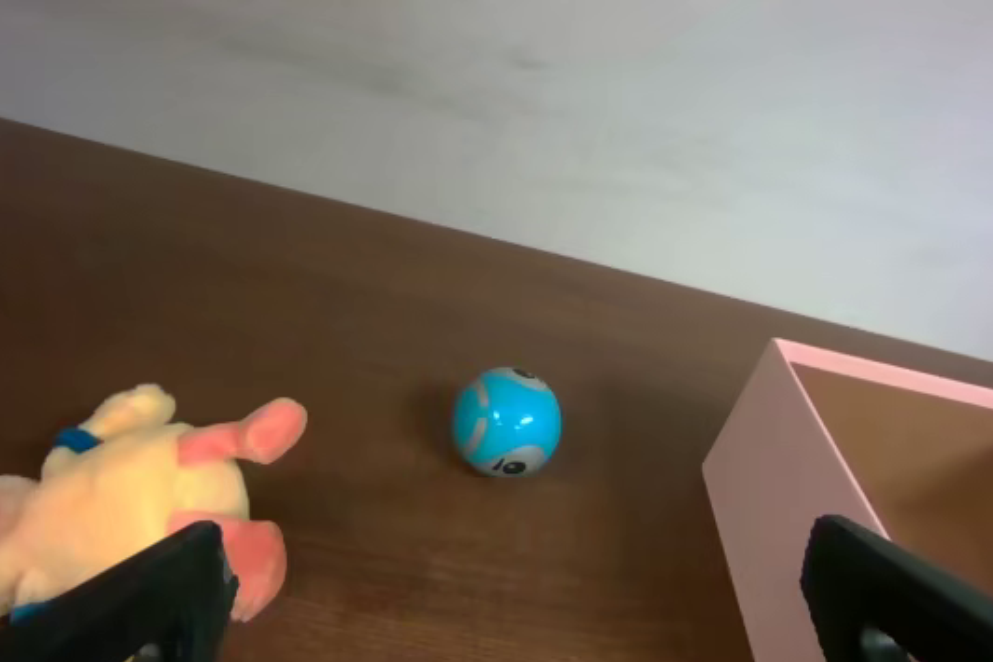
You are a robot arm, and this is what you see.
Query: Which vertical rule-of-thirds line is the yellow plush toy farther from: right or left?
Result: Right.
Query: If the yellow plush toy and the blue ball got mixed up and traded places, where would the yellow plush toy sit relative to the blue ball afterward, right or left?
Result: Right.
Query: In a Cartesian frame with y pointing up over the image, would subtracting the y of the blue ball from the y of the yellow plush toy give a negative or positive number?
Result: Negative.
